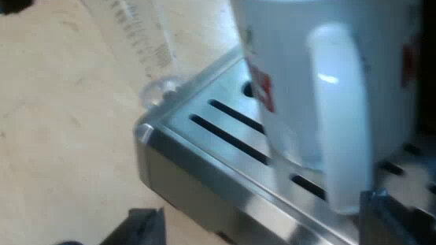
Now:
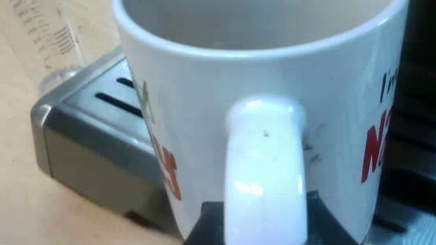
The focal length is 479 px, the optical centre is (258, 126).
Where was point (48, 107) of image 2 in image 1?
[149, 126]
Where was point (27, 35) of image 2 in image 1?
[129, 48]
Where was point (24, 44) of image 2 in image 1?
[128, 56]
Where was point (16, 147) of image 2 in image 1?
[119, 153]
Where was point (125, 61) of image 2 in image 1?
[219, 79]
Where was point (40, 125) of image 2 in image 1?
[142, 142]
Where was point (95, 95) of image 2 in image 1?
[191, 118]
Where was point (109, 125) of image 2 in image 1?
[203, 147]
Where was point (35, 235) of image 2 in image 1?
hidden
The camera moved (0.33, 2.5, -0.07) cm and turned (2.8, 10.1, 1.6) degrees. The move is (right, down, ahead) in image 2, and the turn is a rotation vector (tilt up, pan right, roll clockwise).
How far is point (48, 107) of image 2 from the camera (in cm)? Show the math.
Same point in image 1: (149, 126)
Lens distortion: small
With the camera's turn undone = (149, 126) rotated by (-2.8, -10.1, -1.6) degrees = (56, 155)
Disparity in y = 155 - 107 = 48 px
Pixels from centre = 155 - 126 = 29 px
Depth = (focal length · move down - pixels from centre · move ahead) / disparity = (479 · 2.5 - 29 · (-0.07)) / 48 = (1197.5 - (-2.03)) / 48 = 1199.53 / 48 = 25.0 cm
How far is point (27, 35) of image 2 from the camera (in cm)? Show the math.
Same point in image 1: (129, 48)
Lens distortion: small
With the camera's turn undone = (129, 48) rotated by (-2.8, -10.1, -1.6) degrees = (32, 73)
Disparity in y = 73 - 35 = 38 px
Pixels from centre = 73 - 126 = -53 px
Depth = (focal length · move down - pixels from centre · move ahead) / disparity = (479 · 2.5 - (-53) · (-0.07)) / 38 = (1197.5 - 3.71) / 38 = 1193.79 / 38 = 31.4 cm
